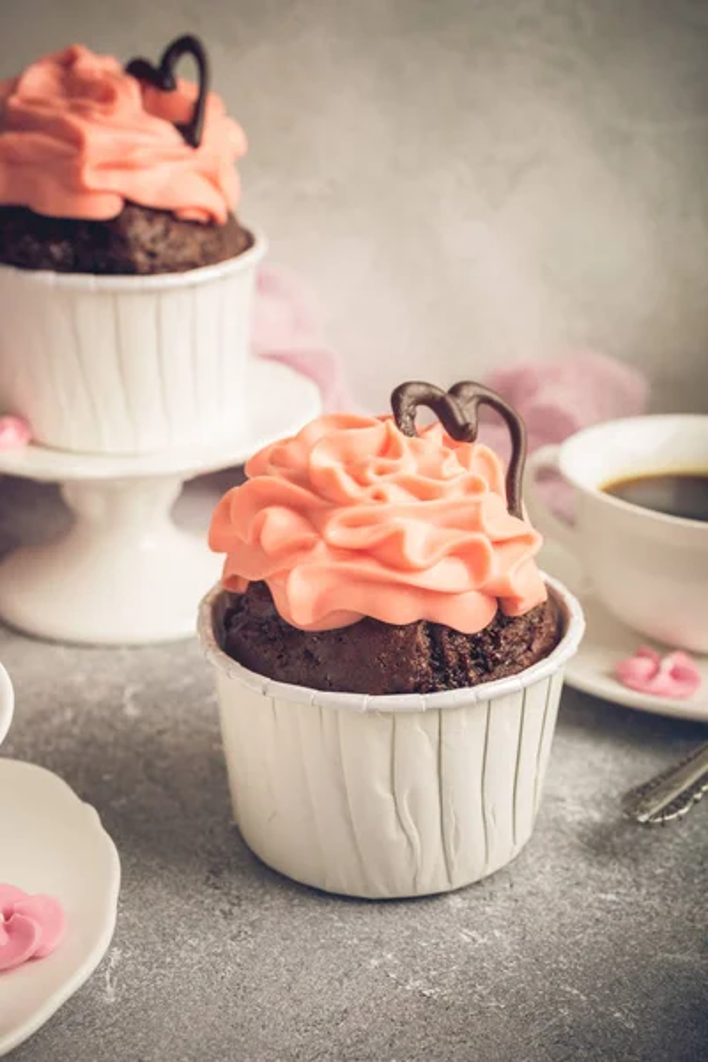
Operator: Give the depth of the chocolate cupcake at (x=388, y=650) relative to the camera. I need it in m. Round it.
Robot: around 0.38 m
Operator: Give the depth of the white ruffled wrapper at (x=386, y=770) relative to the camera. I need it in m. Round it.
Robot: around 0.39 m
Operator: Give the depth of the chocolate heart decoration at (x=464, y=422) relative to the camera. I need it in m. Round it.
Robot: around 0.40 m
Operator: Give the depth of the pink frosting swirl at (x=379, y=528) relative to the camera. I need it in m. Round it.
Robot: around 0.38 m
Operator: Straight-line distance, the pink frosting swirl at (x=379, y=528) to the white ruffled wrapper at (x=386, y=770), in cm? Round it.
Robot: around 4 cm
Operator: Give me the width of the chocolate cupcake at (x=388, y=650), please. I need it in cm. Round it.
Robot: around 7 cm
